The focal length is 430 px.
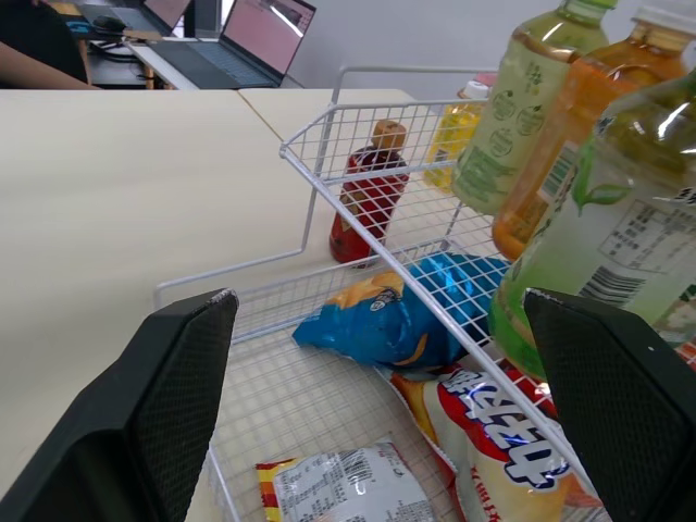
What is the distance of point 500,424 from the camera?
0.263m

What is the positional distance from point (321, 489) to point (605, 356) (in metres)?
0.225

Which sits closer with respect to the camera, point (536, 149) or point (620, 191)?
point (620, 191)

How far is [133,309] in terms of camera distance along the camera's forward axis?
349 millimetres

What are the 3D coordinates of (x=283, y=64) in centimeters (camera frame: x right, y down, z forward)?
(-18.3, -53.8, 114.3)

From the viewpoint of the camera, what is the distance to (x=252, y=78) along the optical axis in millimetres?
1137

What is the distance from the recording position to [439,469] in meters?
0.287

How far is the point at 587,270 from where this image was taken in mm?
165

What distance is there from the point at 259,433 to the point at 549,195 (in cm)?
24.2

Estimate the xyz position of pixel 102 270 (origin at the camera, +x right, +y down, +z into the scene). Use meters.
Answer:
(-0.221, 0.006, 0.374)

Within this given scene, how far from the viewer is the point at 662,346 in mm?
69

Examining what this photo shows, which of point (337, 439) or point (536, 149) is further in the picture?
point (337, 439)

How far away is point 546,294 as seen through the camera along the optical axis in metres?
0.094

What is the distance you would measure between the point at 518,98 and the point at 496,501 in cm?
24.5

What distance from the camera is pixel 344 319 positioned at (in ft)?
1.007

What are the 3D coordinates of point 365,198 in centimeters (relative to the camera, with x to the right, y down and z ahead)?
(1.4, -6.0, 39.2)

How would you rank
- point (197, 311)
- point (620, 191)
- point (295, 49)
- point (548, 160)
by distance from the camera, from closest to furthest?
1. point (197, 311)
2. point (620, 191)
3. point (548, 160)
4. point (295, 49)

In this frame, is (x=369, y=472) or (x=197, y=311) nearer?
(x=197, y=311)

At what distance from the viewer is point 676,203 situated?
14.0 cm

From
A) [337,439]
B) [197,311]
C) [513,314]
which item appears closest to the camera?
[197,311]

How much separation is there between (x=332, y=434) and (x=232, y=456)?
0.230 ft

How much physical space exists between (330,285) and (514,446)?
219mm

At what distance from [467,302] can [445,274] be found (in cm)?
2.6
